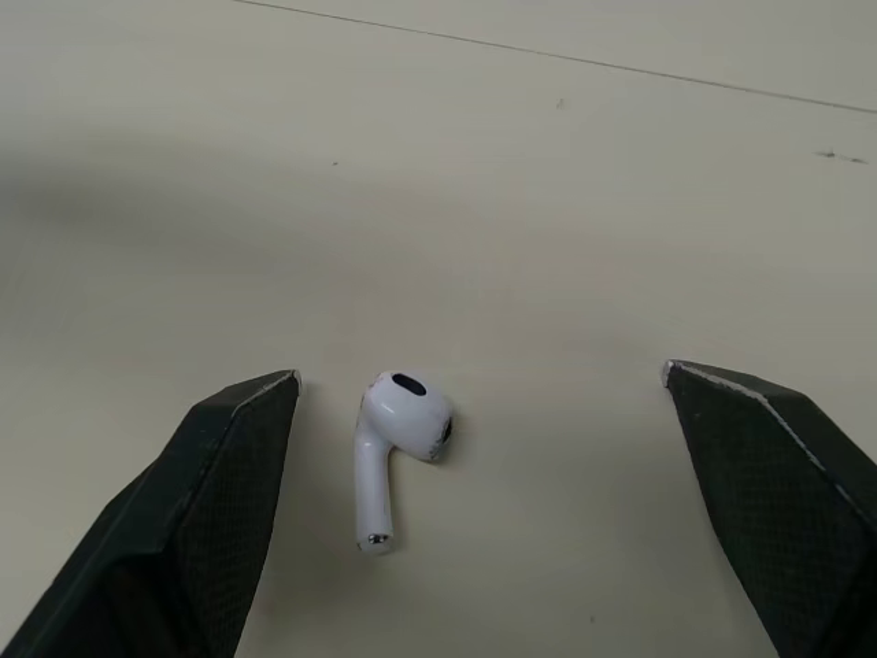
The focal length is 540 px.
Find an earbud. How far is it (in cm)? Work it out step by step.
Pixel: (403, 414)
Endpoints: (356, 516), (422, 383)
Size in pixels = sqrt((422 - 356)**2 + (516 - 383)**2) = 148 px
Real size ~ 2.5 cm
Depth = focal length * real size / size in pixels = 540 * 2.5 / 148 = 9.1 cm
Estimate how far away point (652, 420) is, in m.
0.097
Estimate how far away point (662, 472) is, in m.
0.092
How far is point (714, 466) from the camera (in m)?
0.084
